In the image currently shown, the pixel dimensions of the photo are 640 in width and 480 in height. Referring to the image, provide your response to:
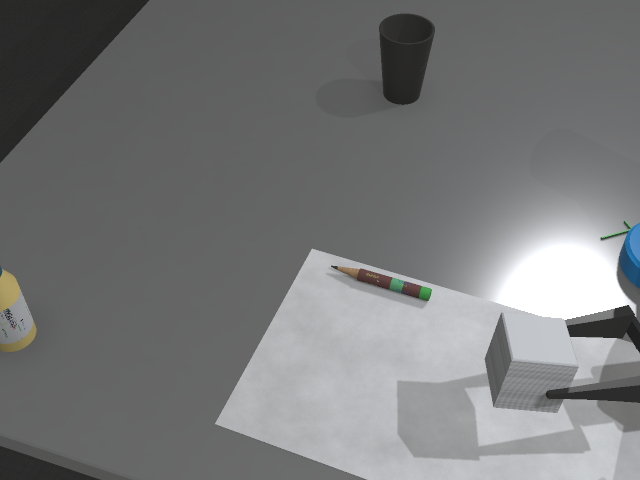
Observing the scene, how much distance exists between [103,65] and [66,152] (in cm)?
20.3

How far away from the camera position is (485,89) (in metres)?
1.205

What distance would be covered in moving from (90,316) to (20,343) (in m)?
0.079

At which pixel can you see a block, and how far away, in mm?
(529, 362), 628 mm

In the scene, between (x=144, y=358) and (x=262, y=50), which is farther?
(x=262, y=50)

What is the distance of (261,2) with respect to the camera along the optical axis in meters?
1.373

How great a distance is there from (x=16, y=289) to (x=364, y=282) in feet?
1.239

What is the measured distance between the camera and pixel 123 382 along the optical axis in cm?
85.9

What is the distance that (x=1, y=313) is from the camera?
2.756ft

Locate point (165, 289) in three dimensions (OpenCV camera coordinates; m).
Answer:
(-0.178, 0.057, 0.945)

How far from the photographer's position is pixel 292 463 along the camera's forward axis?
79.4cm

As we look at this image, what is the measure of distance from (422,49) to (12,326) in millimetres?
628

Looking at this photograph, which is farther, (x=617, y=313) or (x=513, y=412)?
(x=513, y=412)

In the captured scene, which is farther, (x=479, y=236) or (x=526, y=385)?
(x=479, y=236)

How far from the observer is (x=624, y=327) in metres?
0.713

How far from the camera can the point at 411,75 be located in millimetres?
1138

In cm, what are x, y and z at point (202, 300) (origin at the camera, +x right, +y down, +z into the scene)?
(-13.4, 6.9, 93.4)

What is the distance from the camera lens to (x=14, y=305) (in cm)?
84.7
